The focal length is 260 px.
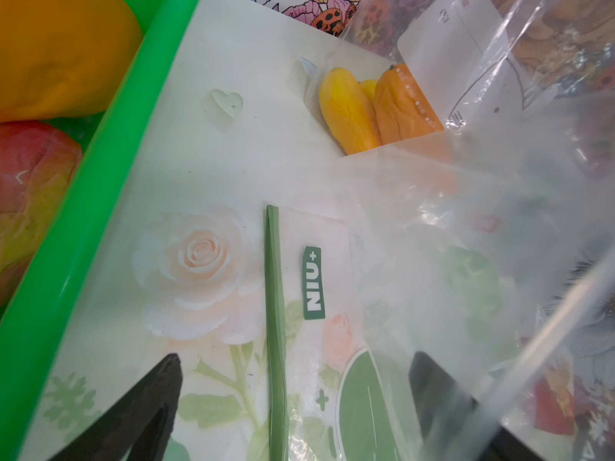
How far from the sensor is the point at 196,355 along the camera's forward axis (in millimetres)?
188

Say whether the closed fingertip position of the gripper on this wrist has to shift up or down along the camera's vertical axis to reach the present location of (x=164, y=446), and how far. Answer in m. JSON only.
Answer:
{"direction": "down", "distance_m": 0.017}

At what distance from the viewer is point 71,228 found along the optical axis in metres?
0.098

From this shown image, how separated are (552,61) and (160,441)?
351mm

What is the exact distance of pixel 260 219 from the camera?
0.252 metres

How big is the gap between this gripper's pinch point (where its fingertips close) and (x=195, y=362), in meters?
0.126

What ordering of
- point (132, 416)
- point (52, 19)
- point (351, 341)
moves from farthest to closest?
1. point (351, 341)
2. point (52, 19)
3. point (132, 416)

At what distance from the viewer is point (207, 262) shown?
0.212 meters

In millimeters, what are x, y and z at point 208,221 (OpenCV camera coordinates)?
(-87, -7, 223)

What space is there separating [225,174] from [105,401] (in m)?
0.179

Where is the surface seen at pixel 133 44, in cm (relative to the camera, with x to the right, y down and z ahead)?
(-12.7, -12.7, 18.1)

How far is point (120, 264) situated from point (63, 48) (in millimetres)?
122

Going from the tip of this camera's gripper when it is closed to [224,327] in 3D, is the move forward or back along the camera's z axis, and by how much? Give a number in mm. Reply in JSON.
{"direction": "forward", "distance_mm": 108}

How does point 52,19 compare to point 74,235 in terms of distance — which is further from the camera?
point 52,19

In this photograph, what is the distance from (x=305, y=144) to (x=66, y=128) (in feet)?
0.741

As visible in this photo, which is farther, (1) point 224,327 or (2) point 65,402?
(1) point 224,327

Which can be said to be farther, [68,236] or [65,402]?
[65,402]

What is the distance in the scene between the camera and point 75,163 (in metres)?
0.144

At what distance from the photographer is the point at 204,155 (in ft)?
0.787

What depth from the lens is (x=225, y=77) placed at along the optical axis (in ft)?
0.929

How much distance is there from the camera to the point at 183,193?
218mm

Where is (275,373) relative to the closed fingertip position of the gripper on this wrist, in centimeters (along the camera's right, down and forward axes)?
(-2.4, 6.1, 11.7)

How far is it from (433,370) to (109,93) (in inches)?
15.28

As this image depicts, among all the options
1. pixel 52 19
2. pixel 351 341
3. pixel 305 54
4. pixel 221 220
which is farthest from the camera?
pixel 305 54

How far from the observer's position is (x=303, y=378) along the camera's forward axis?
0.746 ft

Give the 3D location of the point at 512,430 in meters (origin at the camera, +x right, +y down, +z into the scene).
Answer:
(0.242, 0.222, 0.322)

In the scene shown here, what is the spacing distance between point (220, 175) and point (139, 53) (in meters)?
0.117
